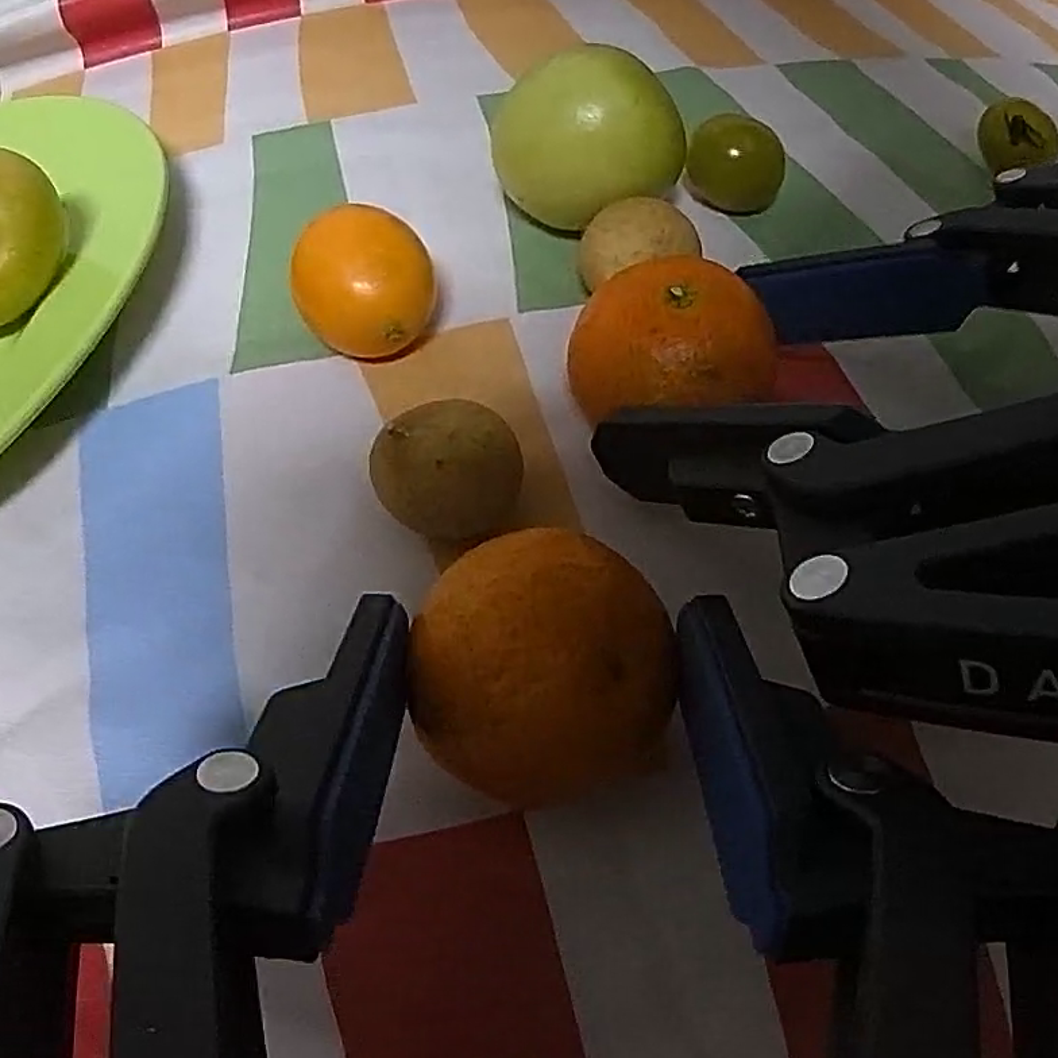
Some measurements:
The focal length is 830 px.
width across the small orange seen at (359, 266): 1.3 inches
